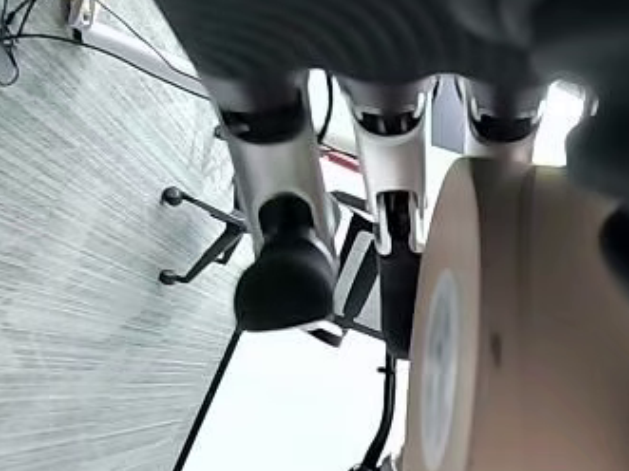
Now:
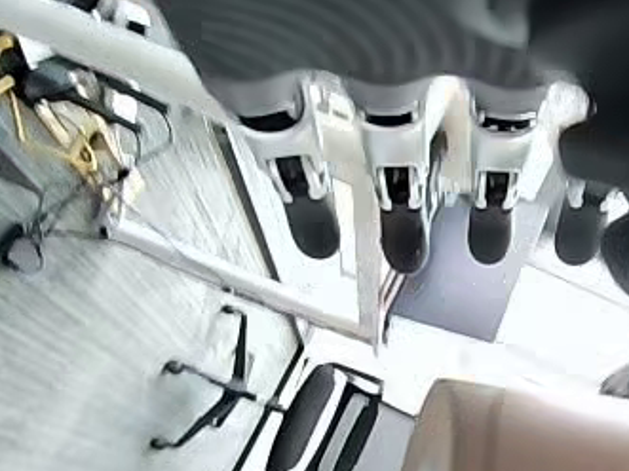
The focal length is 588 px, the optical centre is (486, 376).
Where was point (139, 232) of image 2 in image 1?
[117, 37]
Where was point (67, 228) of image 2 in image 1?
[38, 32]
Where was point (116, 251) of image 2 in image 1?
[95, 60]
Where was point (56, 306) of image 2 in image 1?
[40, 124]
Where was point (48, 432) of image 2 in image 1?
[56, 260]
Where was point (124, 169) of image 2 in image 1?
out of view
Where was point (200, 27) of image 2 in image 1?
on the gripper
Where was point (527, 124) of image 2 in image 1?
on the gripper
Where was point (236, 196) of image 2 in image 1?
out of view
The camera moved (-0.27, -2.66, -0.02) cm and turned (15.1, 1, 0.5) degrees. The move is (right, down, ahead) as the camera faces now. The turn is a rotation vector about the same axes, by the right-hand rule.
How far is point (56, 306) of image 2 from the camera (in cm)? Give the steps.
In image 1: (40, 124)
Lens distortion: small
With the camera's turn undone = (40, 124) rotated by (-15.1, -1, -0.5) degrees = (55, 294)
Disparity in y = 294 - 306 = -12 px
Pixels from centre = 294 - 376 = -82 px
Depth = (focal length × move down - pixels from centre × move ahead) / disparity = (588 × (-2.66) - (-82) × (-0.02)) / (-12) = (-1564.08 - 1.64) / (-12) = -1565.72 / (-12) = 130.5 cm
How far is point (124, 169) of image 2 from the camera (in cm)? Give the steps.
In image 1: out of view, so can't triangulate
Depth ≈ 125.7 cm
